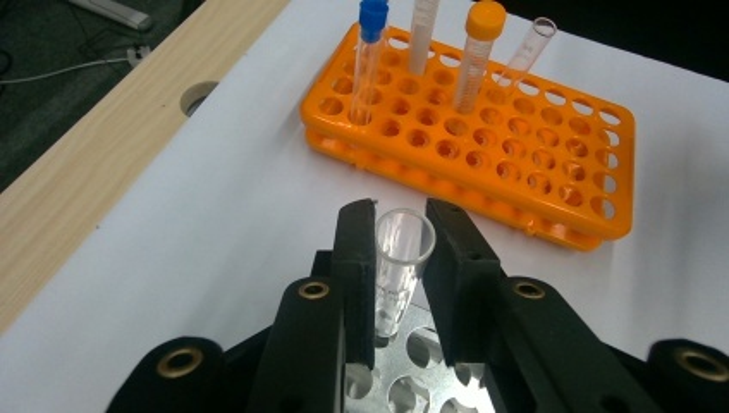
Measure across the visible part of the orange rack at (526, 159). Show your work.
Real size ≈ 24.1 cm
Edges: (317, 80), (632, 189)
Apparent size = sqrt((632 - 317)^2 + (189 - 80)^2) = 333 px
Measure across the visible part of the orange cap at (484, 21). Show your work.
Real size ≈ 2.1 cm
Edges: (466, 21), (504, 21)
Apparent size = 504 - 466 = 38 px
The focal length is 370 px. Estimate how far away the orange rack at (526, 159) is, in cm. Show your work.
Distance from the camera = focal length * real size / apparent size = 370 * 24.1 / 333 = 26.8 cm
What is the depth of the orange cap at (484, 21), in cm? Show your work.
Distance from the camera = focal length * real size / apparent size = 370 * 2.1 / 38 = 20.4 cm
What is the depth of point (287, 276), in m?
0.260
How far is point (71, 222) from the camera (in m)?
0.285
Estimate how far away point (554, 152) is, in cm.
27.1
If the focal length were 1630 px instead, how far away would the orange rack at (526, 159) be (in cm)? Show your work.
Distance from the camera = focal length * real size / apparent size = 1630 * 24.1 / 333 = 118.0 cm
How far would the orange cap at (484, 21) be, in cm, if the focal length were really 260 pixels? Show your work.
Distance from the camera = focal length * real size / apparent size = 260 * 2.1 / 38 = 14.4 cm
